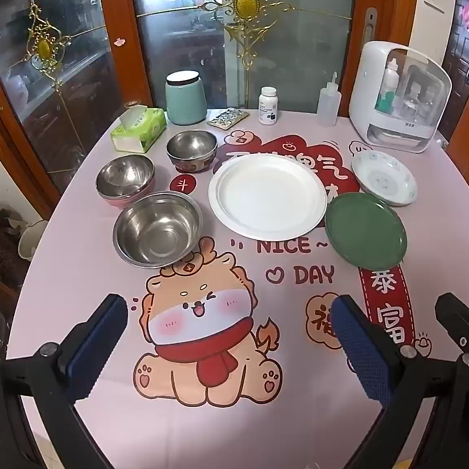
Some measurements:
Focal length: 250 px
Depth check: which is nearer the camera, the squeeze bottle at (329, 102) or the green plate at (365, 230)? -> the green plate
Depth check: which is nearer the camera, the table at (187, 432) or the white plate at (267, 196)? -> the table
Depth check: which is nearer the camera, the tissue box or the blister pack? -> the tissue box
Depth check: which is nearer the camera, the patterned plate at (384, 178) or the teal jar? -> the patterned plate
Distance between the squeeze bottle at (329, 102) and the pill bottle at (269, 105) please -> 17.3 centimetres
